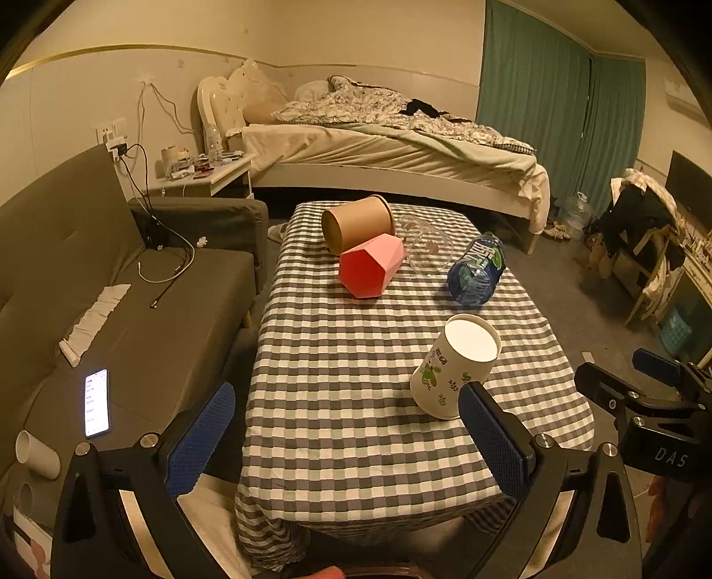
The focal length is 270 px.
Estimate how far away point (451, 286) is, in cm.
35.2
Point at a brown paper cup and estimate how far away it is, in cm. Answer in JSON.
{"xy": [358, 222], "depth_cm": 37.7}
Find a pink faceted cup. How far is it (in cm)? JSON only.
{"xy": [372, 265], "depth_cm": 31.6}
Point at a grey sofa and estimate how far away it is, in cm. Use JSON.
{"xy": [174, 327], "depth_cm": 55.4}
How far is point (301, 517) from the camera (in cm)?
16.2
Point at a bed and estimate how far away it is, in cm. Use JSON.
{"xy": [392, 147], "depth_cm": 124.9}
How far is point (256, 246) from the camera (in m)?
0.814
